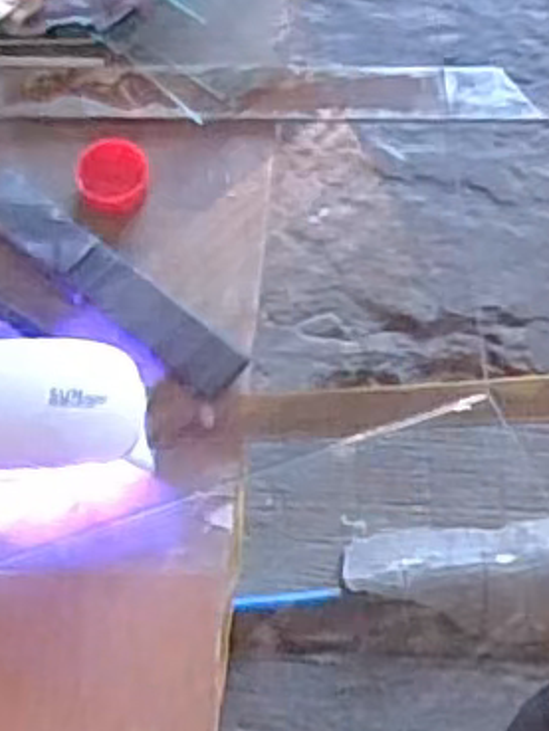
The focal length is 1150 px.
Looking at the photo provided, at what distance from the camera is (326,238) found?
1.541 meters

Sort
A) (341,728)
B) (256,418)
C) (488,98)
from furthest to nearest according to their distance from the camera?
(341,728) → (488,98) → (256,418)

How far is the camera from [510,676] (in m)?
1.298

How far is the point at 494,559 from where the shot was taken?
4.301 ft

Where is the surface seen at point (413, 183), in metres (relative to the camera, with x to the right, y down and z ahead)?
(0.191, -0.252, 1.570)

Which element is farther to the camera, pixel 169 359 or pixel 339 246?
pixel 339 246

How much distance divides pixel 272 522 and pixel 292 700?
19.7 cm

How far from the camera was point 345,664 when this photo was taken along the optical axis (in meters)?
1.287

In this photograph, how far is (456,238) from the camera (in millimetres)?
1542

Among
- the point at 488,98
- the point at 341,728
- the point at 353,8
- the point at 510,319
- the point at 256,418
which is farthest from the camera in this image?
the point at 353,8

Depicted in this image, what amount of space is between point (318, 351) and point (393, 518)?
0.795 feet

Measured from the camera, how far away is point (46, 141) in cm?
66.6

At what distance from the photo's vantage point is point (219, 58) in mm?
694

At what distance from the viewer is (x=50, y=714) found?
534mm

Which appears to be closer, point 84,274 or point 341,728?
point 84,274

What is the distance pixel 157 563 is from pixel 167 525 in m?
0.021

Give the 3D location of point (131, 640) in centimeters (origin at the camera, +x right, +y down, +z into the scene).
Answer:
(-6.7, 13.0, 54.8)

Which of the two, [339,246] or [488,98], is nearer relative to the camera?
[488,98]

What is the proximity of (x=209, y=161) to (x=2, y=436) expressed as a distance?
0.710ft

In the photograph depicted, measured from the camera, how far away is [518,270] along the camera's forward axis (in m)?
1.522

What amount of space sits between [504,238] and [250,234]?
0.956 meters

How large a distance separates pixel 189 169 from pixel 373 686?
79.8 cm

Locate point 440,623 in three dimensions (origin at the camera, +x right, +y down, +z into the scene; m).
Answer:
(0.186, 0.287, 1.295)
